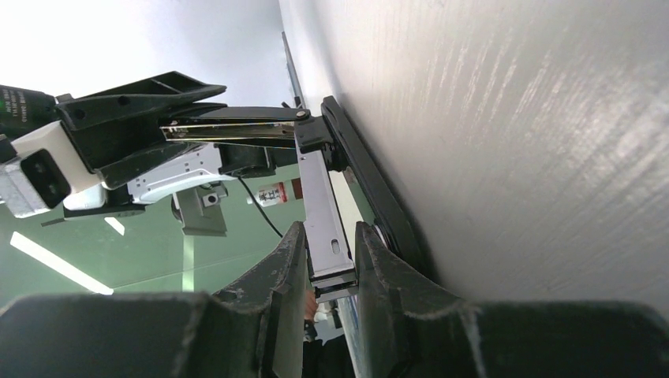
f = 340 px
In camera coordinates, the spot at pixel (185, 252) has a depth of 185.4 centimetres.
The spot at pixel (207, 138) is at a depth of 28.3 centimetres.
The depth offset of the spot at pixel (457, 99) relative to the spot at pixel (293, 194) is -112.9 centimetres.
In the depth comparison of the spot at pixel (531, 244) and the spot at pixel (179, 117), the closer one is the spot at pixel (531, 244).
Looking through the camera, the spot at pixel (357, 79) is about 16.5 centimetres away.
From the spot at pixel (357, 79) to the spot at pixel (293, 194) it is 105.4 centimetres.
